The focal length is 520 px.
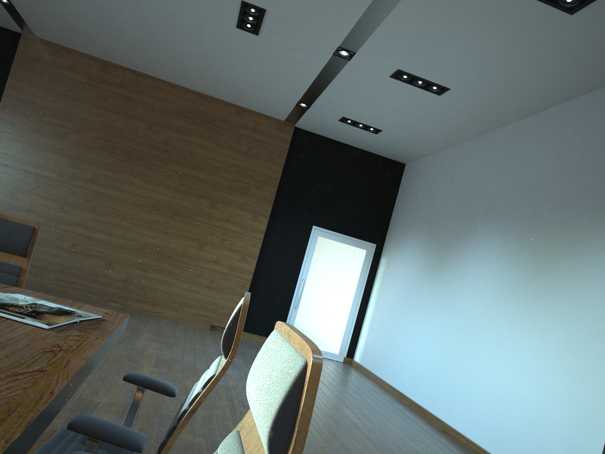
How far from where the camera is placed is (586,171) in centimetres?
482

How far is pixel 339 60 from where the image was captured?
592 cm

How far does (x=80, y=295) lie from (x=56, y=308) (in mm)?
6497

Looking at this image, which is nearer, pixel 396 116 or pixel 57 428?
pixel 57 428

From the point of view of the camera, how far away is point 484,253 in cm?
609

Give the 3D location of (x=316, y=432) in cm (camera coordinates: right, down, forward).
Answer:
(12, 154, 445)

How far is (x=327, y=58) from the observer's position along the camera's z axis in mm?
5950

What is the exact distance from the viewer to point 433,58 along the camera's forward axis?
5.28m

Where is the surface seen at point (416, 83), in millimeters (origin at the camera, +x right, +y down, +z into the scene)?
(1304, -1916, 5968)

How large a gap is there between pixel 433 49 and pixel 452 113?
5.13ft

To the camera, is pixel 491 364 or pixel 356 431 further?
pixel 491 364

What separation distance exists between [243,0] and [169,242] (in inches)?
171

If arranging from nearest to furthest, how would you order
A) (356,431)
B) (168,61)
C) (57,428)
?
1. (57,428)
2. (356,431)
3. (168,61)

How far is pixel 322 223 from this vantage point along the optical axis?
359 inches

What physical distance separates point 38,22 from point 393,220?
6260mm

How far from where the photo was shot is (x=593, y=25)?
13.3ft

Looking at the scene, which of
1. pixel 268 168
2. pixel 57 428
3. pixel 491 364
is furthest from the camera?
pixel 268 168

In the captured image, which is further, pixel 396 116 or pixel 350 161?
pixel 350 161

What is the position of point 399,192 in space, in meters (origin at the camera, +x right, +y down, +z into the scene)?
(1.73, -1.05, 9.37)

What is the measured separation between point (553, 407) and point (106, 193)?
688cm

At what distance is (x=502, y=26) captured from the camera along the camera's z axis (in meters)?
4.40

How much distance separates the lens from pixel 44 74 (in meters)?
8.07

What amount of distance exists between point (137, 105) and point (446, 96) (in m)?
4.91
